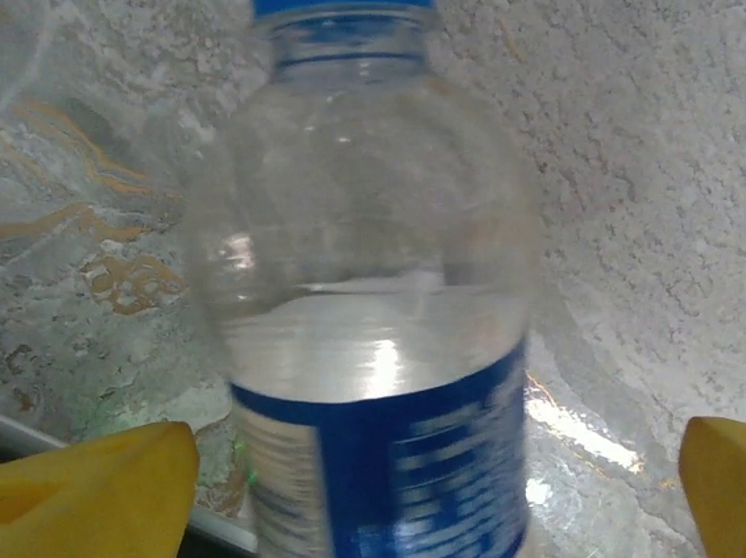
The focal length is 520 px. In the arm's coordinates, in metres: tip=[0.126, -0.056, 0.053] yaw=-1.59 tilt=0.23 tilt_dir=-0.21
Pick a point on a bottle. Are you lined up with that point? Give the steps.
Bottle: pixel (361, 244)
Going straight down, the gripper lands at: (428, 352)
Offset right in the image ≈ -0.015 m
Offset up in the image ≈ 0.032 m
Image right, in the arm's axes = (cos(yaw), sin(yaw)) = (cos(-1.59), sin(-1.59)) = (-0.019, -1.000)
Image up, in the arm's axes = (-sin(yaw), cos(yaw)) = (1.000, -0.019)
Move = offset right × image right + offset up × image up = -0.015 × (-0.019, -1.000) + 0.032 × (1.000, -0.019) = (0.032, 0.014) m
Target = tip + move = (0.126, -0.056) + (0.032, 0.014) = (0.158, -0.042) m
Length of the move = √(0.032² + 0.014²) = 0.035 m
Lined up (within 0.02 m)? 0.035 ≥ 0.02, so no
